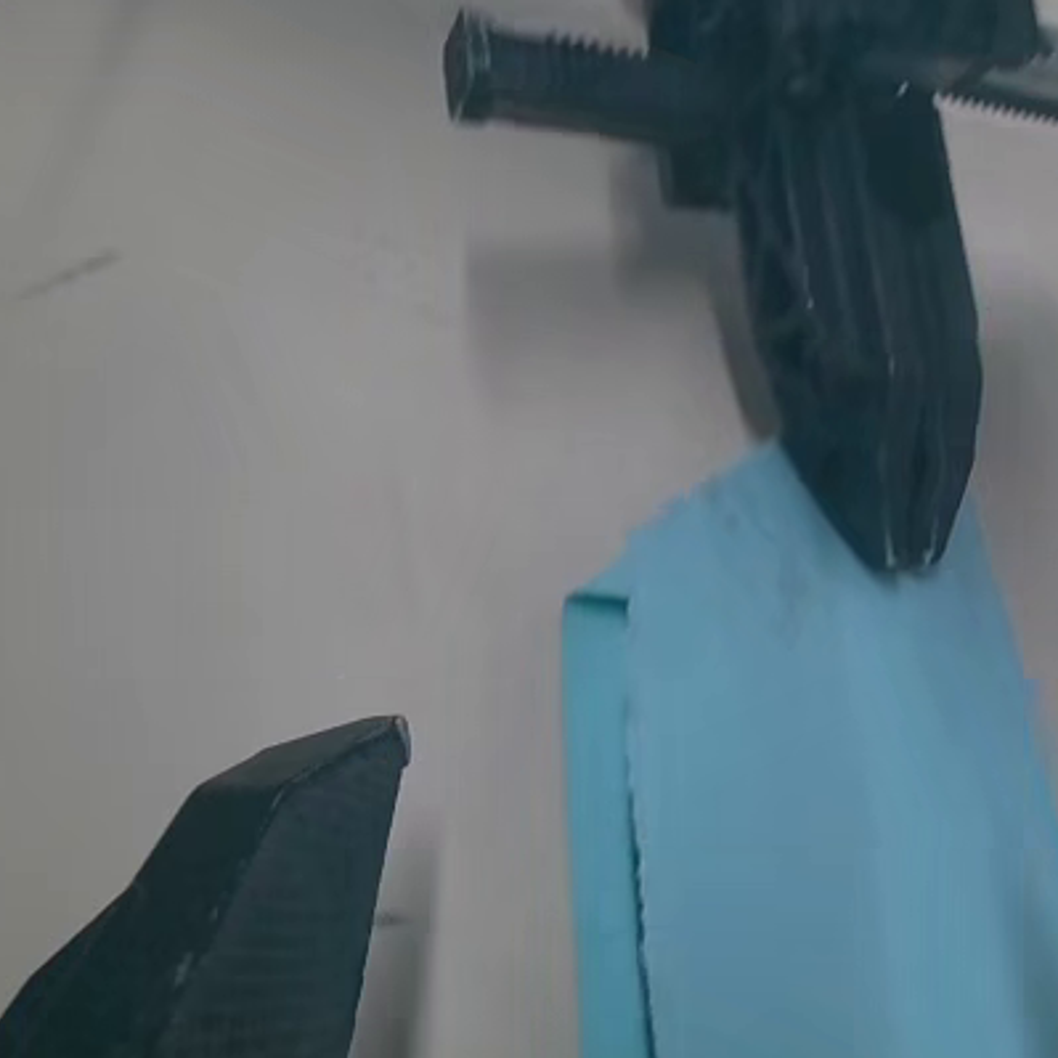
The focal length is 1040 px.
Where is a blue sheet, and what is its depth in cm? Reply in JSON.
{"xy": [852, 995], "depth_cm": 12.5}
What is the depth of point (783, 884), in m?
0.130
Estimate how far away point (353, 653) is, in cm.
14.2
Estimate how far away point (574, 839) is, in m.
0.133
